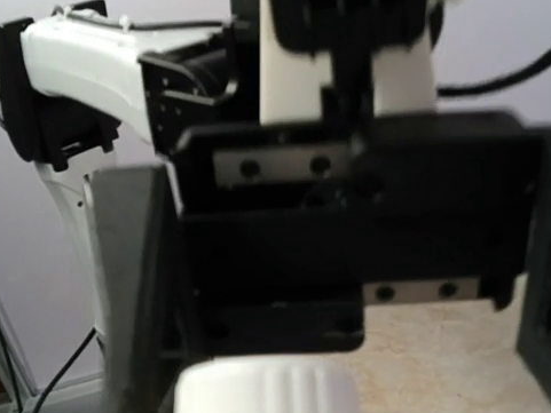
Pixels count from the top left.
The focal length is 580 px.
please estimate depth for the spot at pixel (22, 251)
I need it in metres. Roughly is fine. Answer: 0.76 m, roughly.
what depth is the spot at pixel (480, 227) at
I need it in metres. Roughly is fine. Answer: Approximately 0.16 m.
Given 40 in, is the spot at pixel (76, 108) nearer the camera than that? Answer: Yes.
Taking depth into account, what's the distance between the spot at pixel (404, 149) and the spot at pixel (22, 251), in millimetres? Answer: Approximately 723 mm.
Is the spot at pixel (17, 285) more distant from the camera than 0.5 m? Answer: Yes.
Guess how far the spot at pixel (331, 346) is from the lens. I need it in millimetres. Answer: Close to 176 mm.
